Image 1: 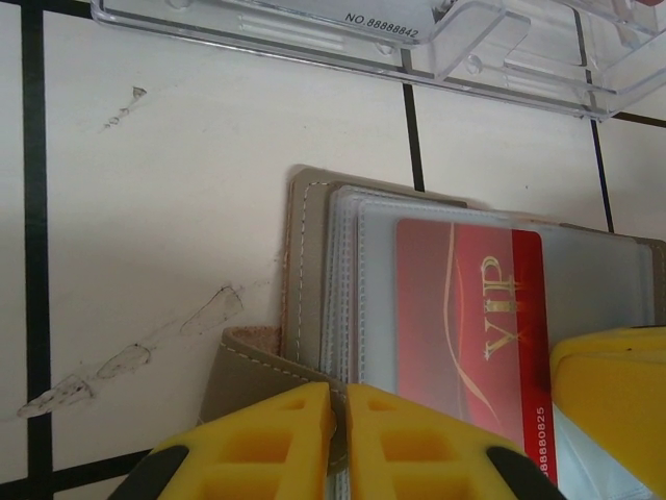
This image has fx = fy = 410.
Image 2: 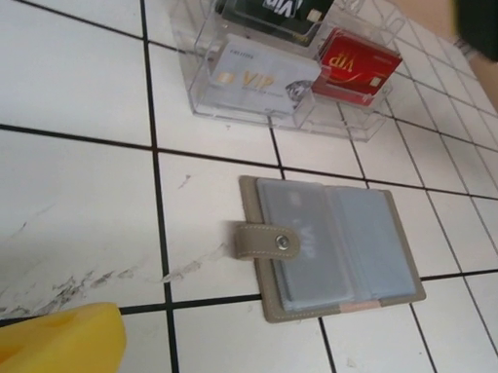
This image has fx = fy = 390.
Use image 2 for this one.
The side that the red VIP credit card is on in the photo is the right.
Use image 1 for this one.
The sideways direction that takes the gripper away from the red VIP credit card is left.
